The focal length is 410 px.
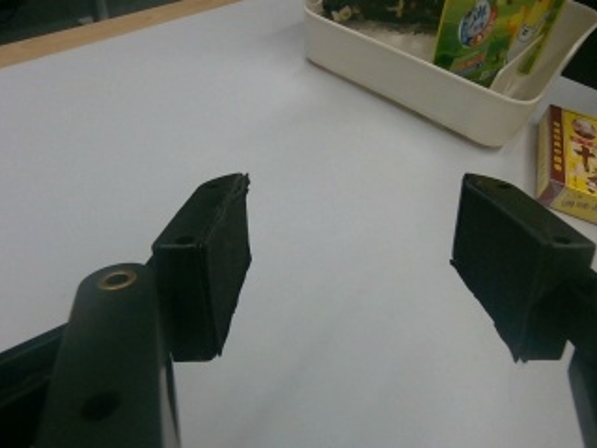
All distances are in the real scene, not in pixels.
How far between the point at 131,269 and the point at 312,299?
0.491 ft

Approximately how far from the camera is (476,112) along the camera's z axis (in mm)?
314

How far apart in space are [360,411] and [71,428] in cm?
15.7

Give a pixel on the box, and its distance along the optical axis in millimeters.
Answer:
(583,167), 293 millimeters

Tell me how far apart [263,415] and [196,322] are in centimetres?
11.5

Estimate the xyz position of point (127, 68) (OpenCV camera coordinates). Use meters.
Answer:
(-0.146, -0.134, 0.357)

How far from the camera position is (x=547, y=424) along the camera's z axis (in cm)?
18.5

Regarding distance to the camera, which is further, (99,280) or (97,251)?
(97,251)

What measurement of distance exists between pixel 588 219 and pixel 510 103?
104 mm

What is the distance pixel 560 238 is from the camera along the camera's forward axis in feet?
0.245

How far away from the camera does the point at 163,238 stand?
8.1 centimetres

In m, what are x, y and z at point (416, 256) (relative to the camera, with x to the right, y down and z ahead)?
(0.074, 0.020, 0.249)

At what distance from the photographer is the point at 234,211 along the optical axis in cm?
9.6

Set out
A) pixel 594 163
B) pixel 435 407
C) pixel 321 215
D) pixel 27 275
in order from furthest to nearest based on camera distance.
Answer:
pixel 594 163 → pixel 321 215 → pixel 27 275 → pixel 435 407

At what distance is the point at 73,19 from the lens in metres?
1.774

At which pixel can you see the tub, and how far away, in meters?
[452, 88], 0.313 meters

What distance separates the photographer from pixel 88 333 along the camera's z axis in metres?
0.064

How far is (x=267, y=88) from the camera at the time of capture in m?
0.361

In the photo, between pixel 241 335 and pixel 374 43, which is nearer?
pixel 241 335
